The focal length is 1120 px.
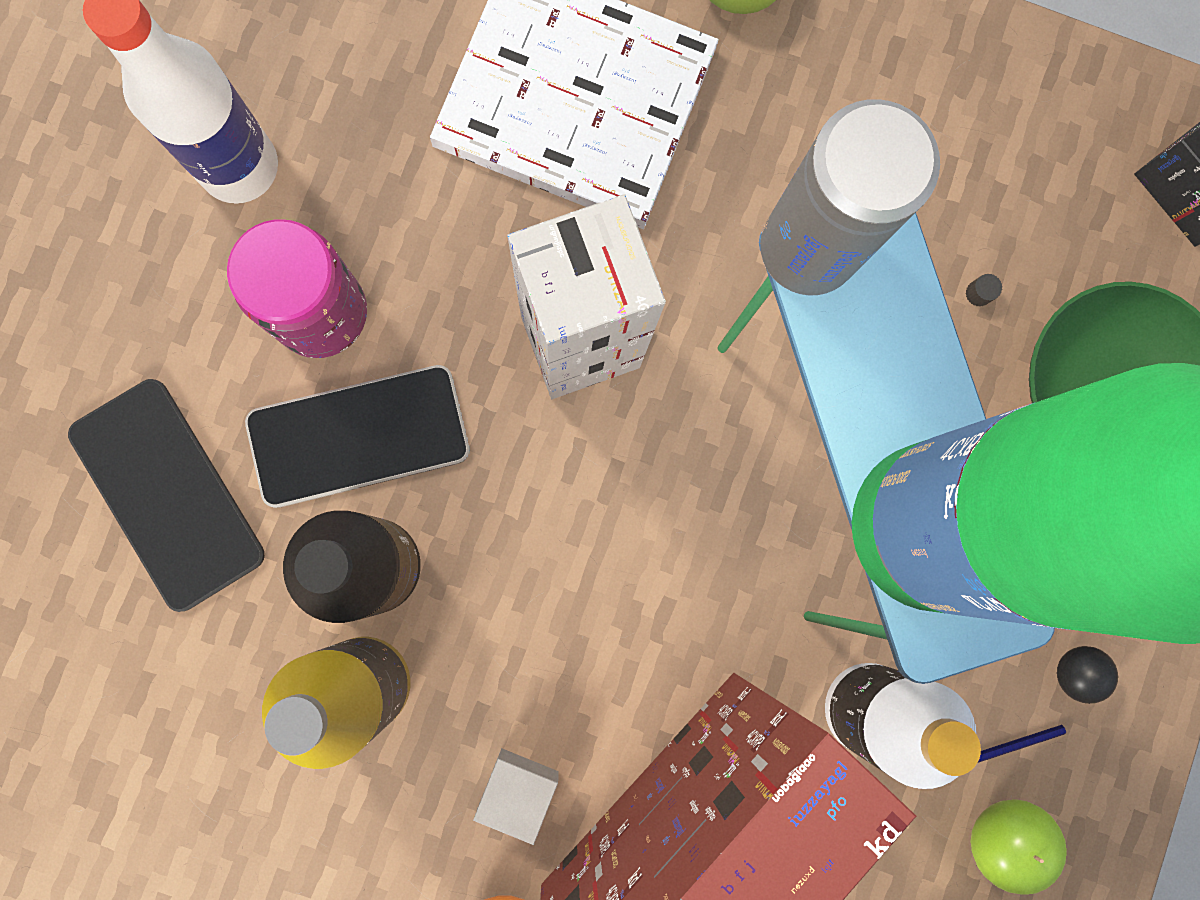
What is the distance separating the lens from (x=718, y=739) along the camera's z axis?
2.228ft

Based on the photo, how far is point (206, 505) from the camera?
2.595 feet

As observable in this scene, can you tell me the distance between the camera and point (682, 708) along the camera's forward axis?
31.33 inches

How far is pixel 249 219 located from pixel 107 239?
10.3 centimetres

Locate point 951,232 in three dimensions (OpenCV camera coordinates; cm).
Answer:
(26.3, -16.3, 83.8)

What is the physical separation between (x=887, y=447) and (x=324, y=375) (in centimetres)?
42.1

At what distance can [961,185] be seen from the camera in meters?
0.842

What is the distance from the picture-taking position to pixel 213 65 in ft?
2.246

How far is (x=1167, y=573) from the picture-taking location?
0.320 m

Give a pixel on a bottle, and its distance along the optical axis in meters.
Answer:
(186, 102), 0.670 meters

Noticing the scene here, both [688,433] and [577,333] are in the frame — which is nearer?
[577,333]

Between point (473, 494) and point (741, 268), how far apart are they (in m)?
0.258

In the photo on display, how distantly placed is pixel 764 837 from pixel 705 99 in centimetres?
55.2

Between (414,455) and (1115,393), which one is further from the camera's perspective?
(414,455)

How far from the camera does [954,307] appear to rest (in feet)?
2.730

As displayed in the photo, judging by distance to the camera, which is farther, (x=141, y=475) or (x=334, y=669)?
(x=141, y=475)

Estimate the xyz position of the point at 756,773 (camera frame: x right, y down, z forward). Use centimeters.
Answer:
(7.8, 16.1, 55.8)

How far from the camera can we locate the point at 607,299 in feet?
1.999
